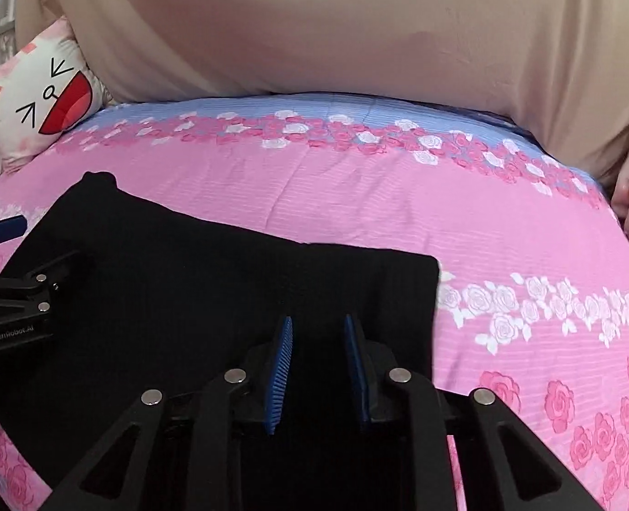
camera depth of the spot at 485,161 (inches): 13
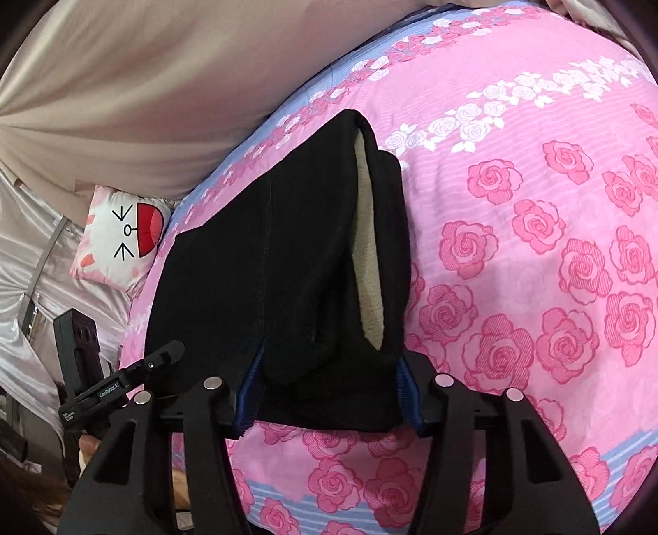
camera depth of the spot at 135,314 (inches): 25
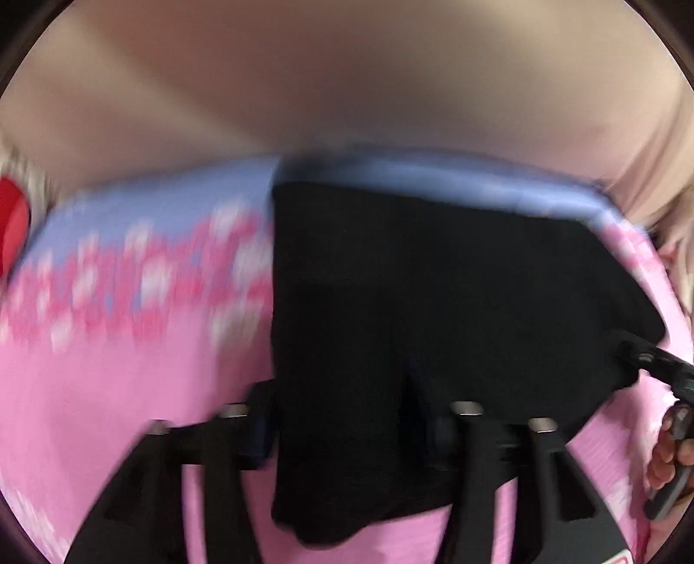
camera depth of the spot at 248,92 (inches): 7
